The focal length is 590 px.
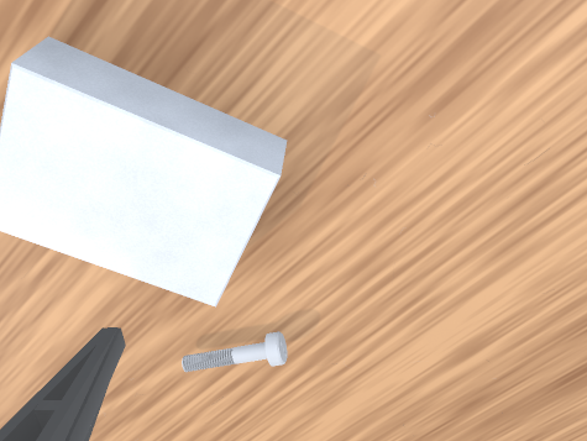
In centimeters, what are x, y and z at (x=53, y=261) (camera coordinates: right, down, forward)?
(-10.4, 1.8, 26.3)

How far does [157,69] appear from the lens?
0.210 metres

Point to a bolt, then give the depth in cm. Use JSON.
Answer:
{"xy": [240, 353], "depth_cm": 27.3}

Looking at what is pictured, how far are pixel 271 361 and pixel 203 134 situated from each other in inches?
4.61

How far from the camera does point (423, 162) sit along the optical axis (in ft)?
0.731

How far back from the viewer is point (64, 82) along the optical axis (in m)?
0.188

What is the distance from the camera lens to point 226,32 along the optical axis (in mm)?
201

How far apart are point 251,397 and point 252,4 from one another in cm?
19.6

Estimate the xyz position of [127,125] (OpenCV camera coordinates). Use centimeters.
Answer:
(-5.3, -3.0, 19.1)

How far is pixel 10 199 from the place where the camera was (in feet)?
0.691

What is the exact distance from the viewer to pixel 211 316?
275 millimetres

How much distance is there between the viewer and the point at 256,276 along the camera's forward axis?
0.260 metres

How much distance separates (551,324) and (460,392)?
0.197 ft

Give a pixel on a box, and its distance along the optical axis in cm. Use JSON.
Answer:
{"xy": [127, 172], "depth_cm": 20.1}

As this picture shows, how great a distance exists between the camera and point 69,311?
0.279 metres
